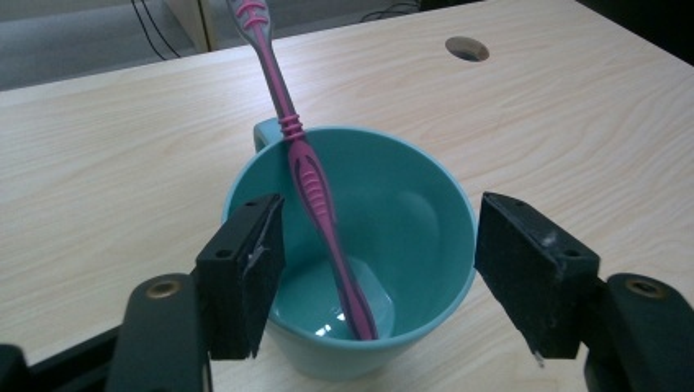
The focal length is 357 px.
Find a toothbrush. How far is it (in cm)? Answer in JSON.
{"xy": [316, 173], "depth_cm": 14.1}
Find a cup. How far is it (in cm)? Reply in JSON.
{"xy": [409, 196], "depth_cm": 15.8}
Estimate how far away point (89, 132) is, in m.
0.26
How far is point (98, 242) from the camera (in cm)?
21.1
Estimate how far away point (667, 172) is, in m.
0.30
